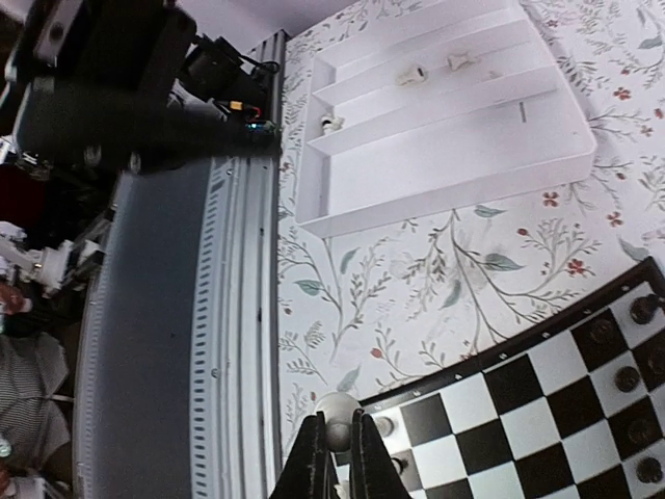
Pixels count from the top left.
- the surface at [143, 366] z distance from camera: 44 centimetres.
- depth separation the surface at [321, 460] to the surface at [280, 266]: 30 centimetres.
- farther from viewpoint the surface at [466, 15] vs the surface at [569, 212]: The surface at [466, 15].
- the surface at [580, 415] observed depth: 16 centimetres.
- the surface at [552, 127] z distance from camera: 25 centimetres.
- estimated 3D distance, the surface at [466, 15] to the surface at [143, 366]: 63 centimetres.
